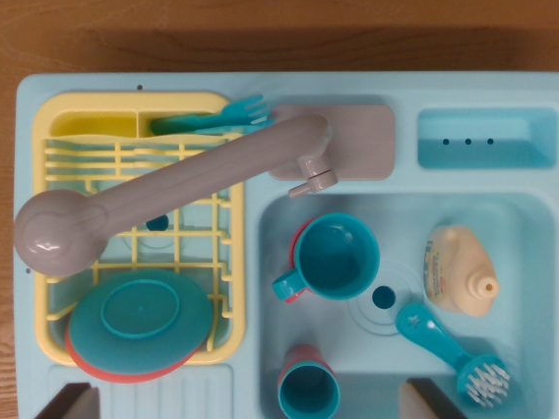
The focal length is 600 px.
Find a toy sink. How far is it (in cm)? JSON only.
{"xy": [524, 85], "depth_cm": 40.2}
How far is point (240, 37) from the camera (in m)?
0.502
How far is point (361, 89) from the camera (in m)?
0.400
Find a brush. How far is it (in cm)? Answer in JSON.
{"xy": [454, 350], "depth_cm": 45.2}
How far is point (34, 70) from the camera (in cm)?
51.1
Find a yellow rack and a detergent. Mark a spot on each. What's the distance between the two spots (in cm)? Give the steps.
Yellow rack: at (239, 242), depth ≈ 40.1 cm
Detergent: at (460, 270), depth ≈ 38.9 cm
Gap in the image plane ≈ 14.3 cm
Depth gap = 40.1 − 38.9 = 1.2 cm
Total distance = √(gap in the image plane² + depth gap²) = √(14.3² + 1.2²) = 14.4 cm
